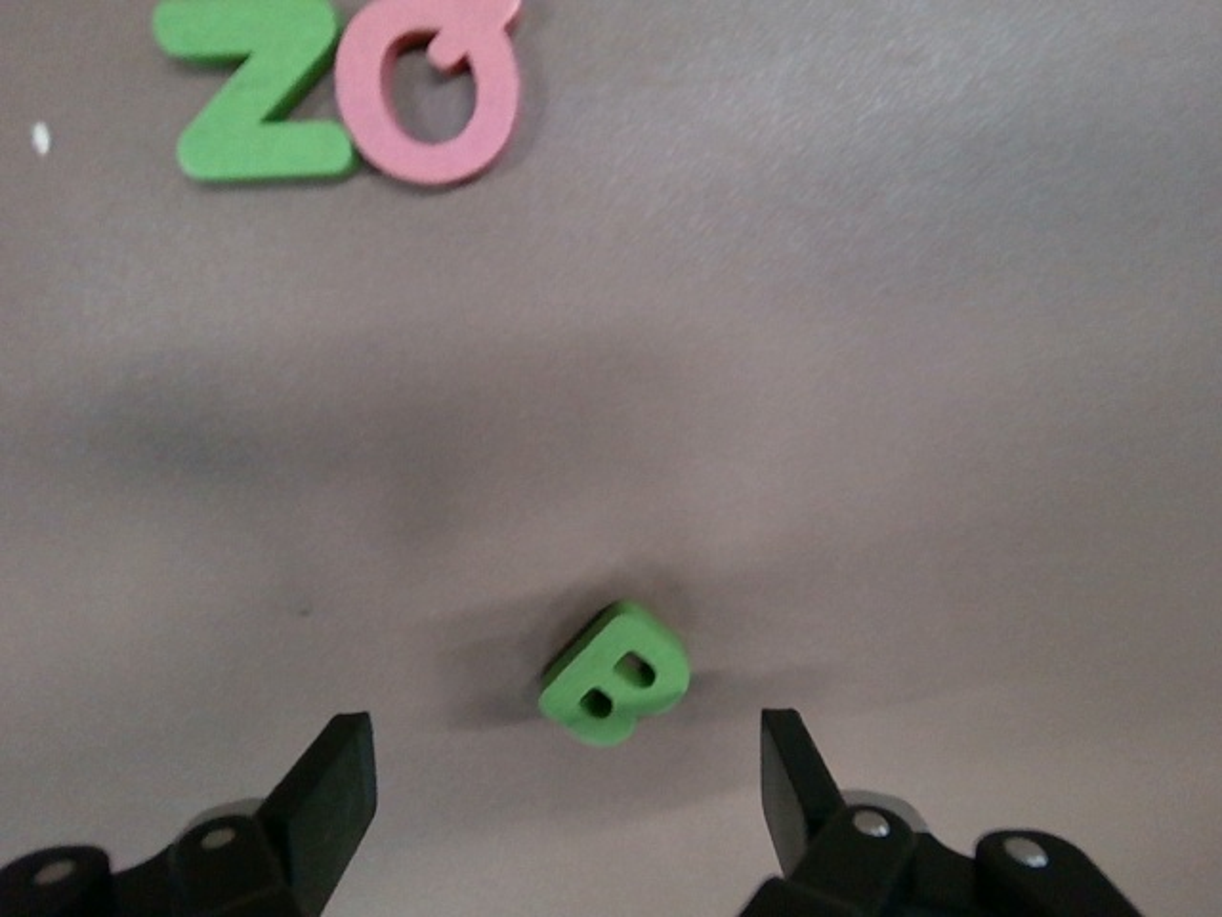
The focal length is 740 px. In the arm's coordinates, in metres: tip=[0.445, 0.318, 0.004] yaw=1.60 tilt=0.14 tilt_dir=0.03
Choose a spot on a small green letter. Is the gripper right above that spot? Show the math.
Small green letter: at (625, 669)
Where the gripper would land: (567, 730)
Error right in the picture ≈ 0.012 m
Error up in the picture ≈ 0.014 m
Picture right, in the arm's axes = (cos(yaw), sin(yaw)) = (cos(1.60), sin(1.60)) = (-0.029, 1.000)
Picture up, in the arm's axes = (-sin(yaw), cos(yaw)) = (-1.000, -0.029)
Move = error right × picture right + error up × picture up = 0.012 × (-0.029, 1.000) + 0.014 × (-1.000, -0.029) = (-0.014, 0.012) m
Goal = tip + move = (0.445, 0.318) + (-0.014, 0.012) = (0.431, 0.330) m
Length of the move = √((-0.014)² + 0.012²) = 0.018 m
Lined up (within 0.02 m)? 0.018 < 0.02, so yes
